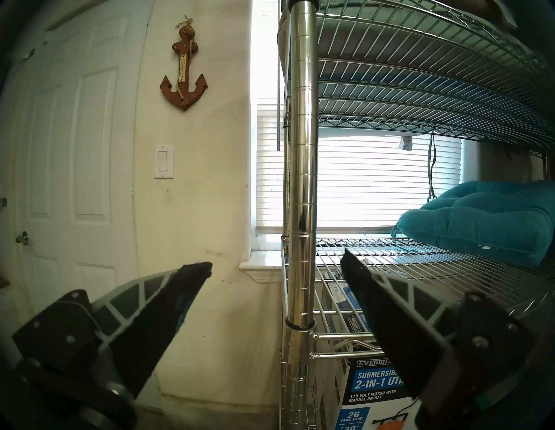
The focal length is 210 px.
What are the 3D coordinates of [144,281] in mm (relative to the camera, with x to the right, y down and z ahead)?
(-52, 28, 79)

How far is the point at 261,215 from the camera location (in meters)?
0.764

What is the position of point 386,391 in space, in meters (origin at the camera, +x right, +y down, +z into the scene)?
(0.156, 0.251, 0.242)

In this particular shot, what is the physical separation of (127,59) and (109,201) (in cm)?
56.6

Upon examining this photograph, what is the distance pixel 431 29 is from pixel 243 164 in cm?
57.6

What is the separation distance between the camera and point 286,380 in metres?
0.190

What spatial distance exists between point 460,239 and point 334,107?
447 mm

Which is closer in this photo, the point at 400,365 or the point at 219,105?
the point at 400,365

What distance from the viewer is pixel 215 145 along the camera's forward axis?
0.677 metres

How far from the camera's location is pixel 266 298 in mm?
712

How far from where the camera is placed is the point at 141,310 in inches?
2.55

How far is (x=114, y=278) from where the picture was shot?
0.753m

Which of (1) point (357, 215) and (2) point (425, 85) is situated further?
(1) point (357, 215)

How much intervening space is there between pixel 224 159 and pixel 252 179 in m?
0.114

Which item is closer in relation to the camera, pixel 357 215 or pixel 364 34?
pixel 364 34

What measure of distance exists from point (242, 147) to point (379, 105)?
41.3 centimetres

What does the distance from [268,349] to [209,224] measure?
1.656ft

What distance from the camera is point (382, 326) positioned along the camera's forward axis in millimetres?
76

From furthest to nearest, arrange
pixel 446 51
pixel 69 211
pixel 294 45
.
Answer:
pixel 69 211, pixel 446 51, pixel 294 45

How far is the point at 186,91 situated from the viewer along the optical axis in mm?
646

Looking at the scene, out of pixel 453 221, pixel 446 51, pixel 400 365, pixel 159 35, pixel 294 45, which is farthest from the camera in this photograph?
pixel 159 35

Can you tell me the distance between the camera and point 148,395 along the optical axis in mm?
800

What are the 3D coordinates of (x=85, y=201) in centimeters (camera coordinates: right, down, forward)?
(-76.0, -3.6, 73.9)
